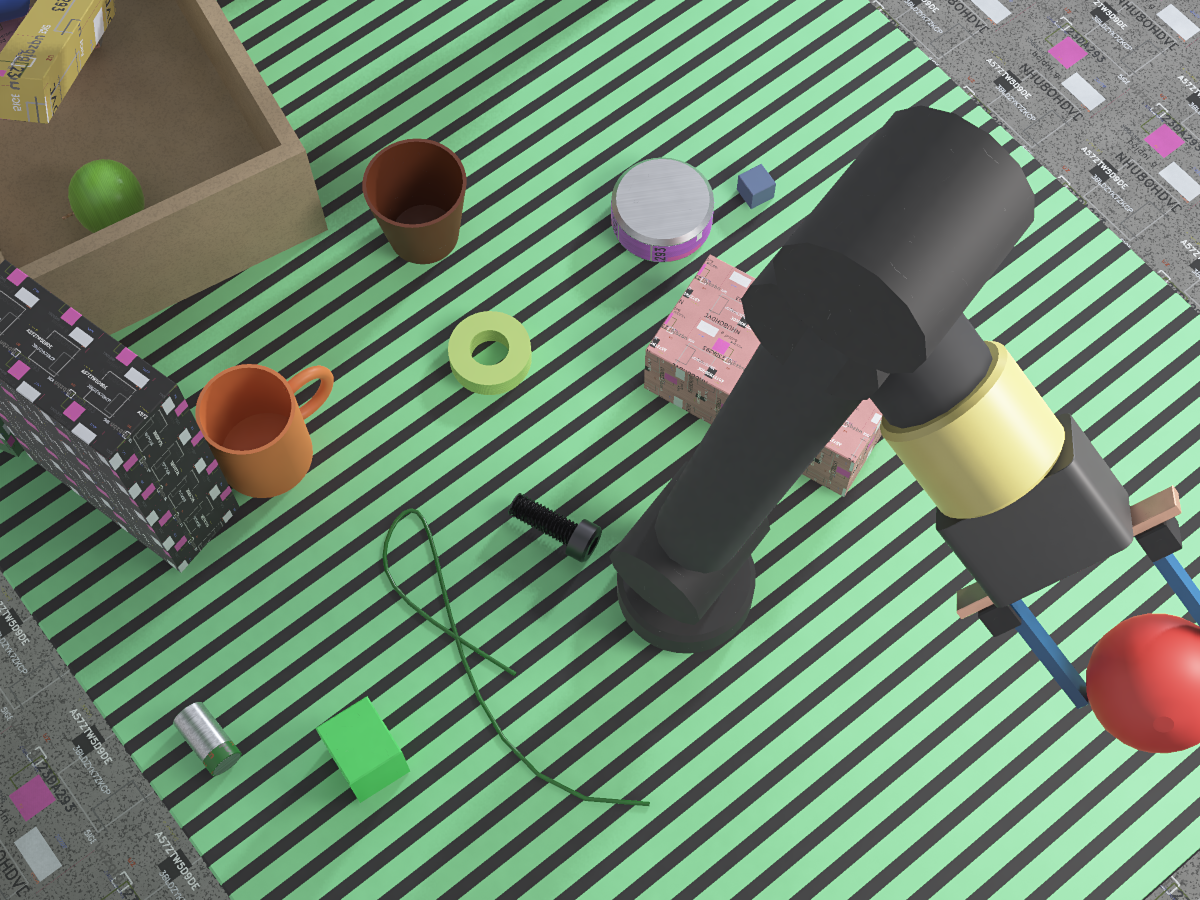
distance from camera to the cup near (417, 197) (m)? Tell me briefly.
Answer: The depth of the cup near (417, 197) is 1.50 m.
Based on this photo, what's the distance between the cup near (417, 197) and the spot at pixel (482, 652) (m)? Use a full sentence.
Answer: The Euclidean distance from the cup near (417, 197) to the spot at pixel (482, 652) measures 0.40 m.
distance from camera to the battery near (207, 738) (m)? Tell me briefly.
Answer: The battery near (207, 738) sits 1.31 m from the camera.
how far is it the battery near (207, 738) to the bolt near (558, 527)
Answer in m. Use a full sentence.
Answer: The battery near (207, 738) and the bolt near (558, 527) sit about 0.30 m from each other.
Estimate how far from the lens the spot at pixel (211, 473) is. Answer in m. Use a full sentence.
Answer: Relative to the camera, the spot at pixel (211, 473) sits at a depth of 1.33 m.
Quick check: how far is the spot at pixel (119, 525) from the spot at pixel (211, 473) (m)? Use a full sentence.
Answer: The vector from the spot at pixel (119, 525) to the spot at pixel (211, 473) has a length of 0.12 m.
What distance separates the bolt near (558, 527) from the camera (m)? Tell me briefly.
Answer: The depth of the bolt near (558, 527) is 1.37 m.
